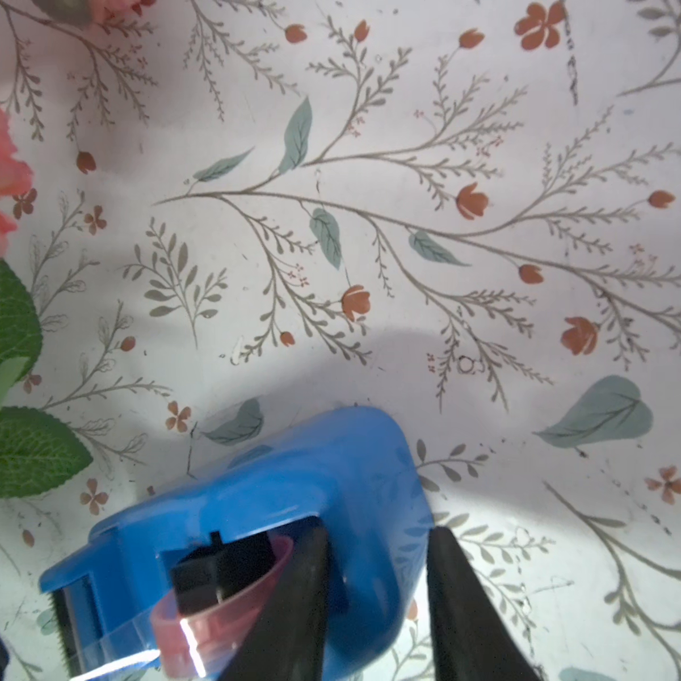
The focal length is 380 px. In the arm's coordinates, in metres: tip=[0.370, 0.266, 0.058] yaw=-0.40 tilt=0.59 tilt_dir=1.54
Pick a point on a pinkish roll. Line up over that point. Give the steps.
Pinkish roll: at (222, 625)
Going straight down, the gripper lands at: (381, 550)
Offset right in the image ≈ -0.033 m
Offset up in the image ≈ -0.012 m
Image right, in the arm's axes = (cos(yaw), sin(yaw)) = (cos(-0.40), sin(-0.40)) = (0.921, -0.389)
Image up, in the arm's axes = (-sin(yaw), cos(yaw)) = (0.389, 0.921)
Move = offset right × image right + offset up × image up = -0.033 × (0.921, -0.389) + (-0.012) × (0.389, 0.921) = (-0.035, 0.002) m
New position = tip + move = (0.370, 0.266) + (-0.035, 0.002) = (0.335, 0.268) m
Distance to move = √((-0.035)² + 0.002²) = 0.035 m
Lined up to begin with (within 0.02 m)? 0.035 ≥ 0.02, so no
